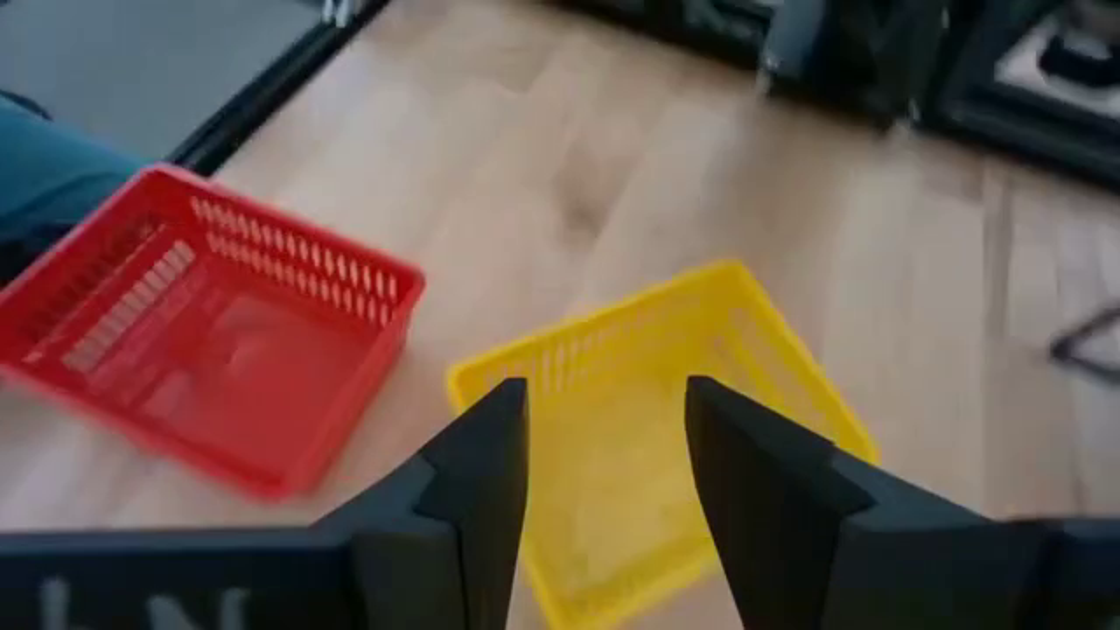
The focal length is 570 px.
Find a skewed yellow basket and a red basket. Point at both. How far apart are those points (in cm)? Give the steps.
Skewed yellow basket: pixel (616, 545), depth ≈ 25.6 cm
Red basket: pixel (203, 321), depth ≈ 29.3 cm
Difference in the image plane ≈ 23.2 cm
Depth difference = 29.3 − 25.6 = 3.7 cm
Total distance = √(difference in the image plane² + depth difference²) = √(23.2² + 3.7²) = 23.5 cm
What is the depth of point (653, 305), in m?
0.268
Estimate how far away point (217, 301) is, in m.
0.299
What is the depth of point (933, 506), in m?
0.063
